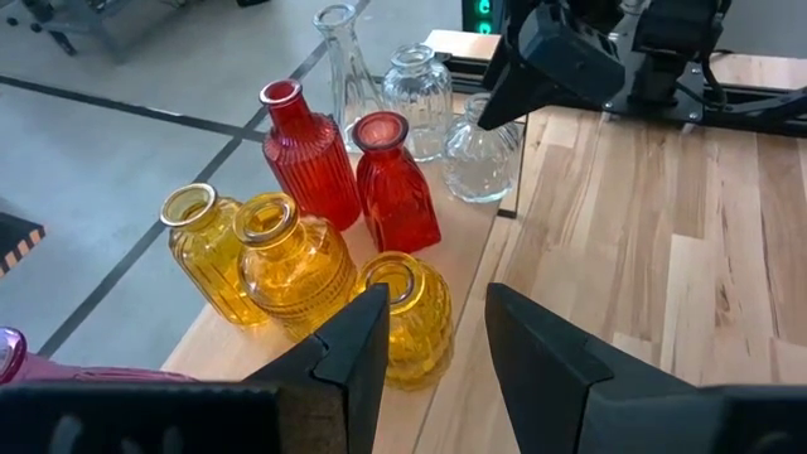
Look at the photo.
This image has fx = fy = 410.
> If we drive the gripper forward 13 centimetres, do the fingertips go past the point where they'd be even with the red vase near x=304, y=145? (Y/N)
N
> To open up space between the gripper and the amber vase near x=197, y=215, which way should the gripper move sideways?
right
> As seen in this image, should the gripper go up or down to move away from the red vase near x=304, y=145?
down
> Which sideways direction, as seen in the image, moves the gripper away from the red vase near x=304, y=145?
right
